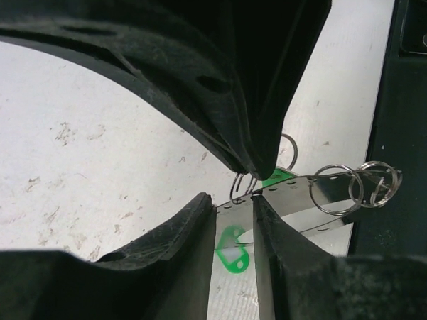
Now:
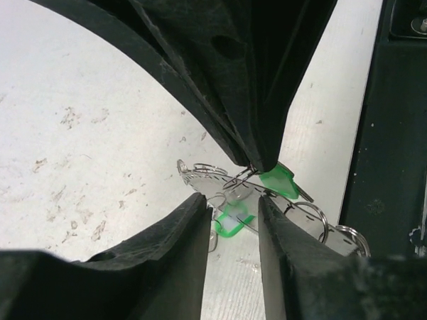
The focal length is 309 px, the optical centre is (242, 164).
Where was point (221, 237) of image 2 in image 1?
[222, 269]
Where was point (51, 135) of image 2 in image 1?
[45, 151]
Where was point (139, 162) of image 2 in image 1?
[136, 183]
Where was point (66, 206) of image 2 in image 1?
[59, 229]
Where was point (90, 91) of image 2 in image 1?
[87, 105]
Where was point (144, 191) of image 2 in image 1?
[141, 214]
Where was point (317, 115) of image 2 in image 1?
[324, 135]
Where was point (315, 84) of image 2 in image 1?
[322, 102]
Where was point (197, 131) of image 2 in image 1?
[197, 151]
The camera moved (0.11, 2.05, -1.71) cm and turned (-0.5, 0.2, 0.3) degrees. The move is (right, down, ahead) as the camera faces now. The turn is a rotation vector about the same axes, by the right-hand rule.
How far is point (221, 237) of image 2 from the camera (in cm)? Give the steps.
In image 1: (222, 269)
Lens distortion: small
Without the rotation = (222, 269) rotated by (0.5, -0.2, -0.3) degrees = (222, 266)
Shift in y = 266 - 237 = 29 px
Pixels from centre = 266 - 164 = 102 px
Depth = (focal length × move down - pixels from centre × move ahead) / shift = (309 × 2.05 - 102 × (-1.71)) / 29 = (633.45 - (-174.42)) / 29 = 807.87 / 29 = 27.9 cm
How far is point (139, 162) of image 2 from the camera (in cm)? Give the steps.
In image 1: (136, 183)
Lens distortion: small
Without the rotation = (136, 183) rotated by (0.5, -0.2, -0.3) degrees = (135, 181)
Shift in y = 181 - 162 = 19 px
Pixels from centre = 181 - 164 = 17 px
Depth = (focal length × move down - pixels from centre × move ahead) / shift = (309 × 2.05 - 17 × (-1.71)) / 19 = (633.45 - (-29.07)) / 19 = 662.52 / 19 = 34.9 cm
